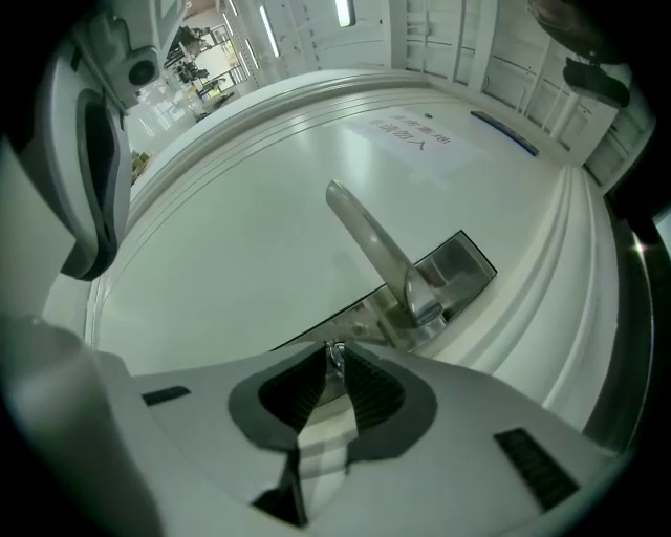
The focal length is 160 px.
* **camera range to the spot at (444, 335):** 12.9 cm.
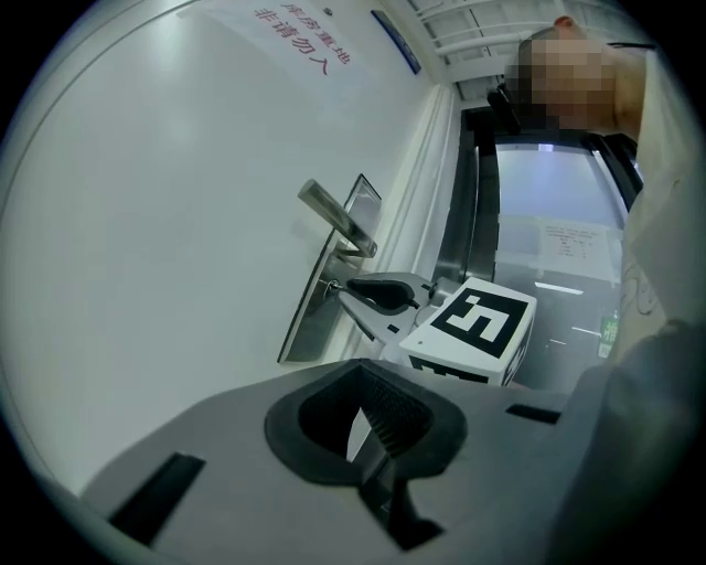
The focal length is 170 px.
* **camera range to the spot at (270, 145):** 15.8 cm.
